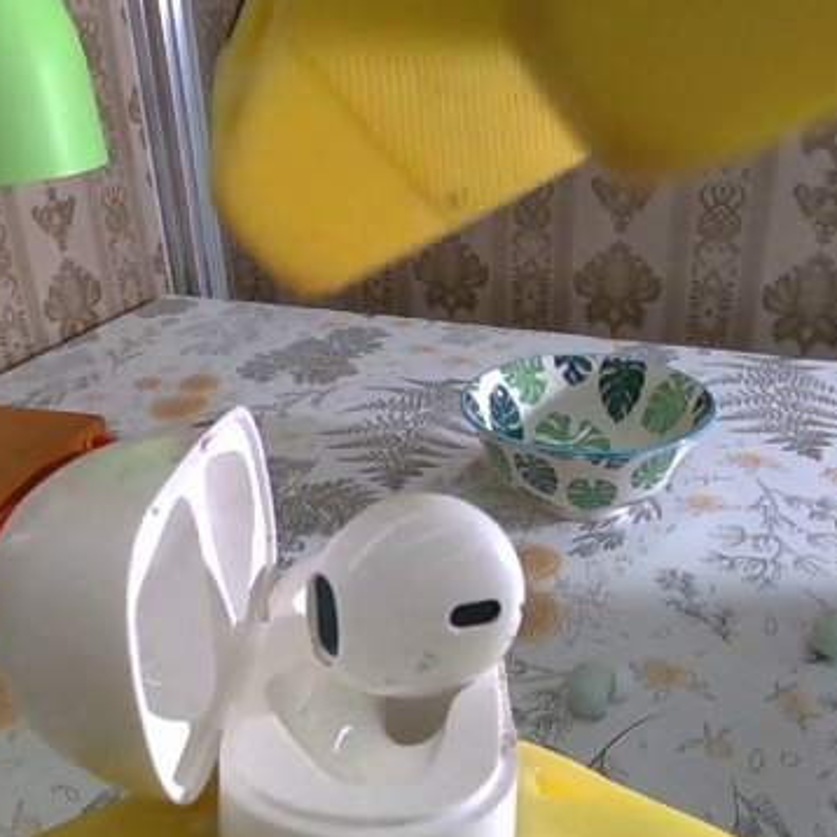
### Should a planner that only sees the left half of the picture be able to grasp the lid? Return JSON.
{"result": "yes"}

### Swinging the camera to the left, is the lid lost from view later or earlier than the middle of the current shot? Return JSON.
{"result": "later"}

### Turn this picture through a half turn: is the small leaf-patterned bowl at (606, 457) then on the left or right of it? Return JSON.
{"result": "left"}

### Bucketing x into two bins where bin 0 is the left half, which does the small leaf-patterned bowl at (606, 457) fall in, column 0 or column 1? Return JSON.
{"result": "column 1"}

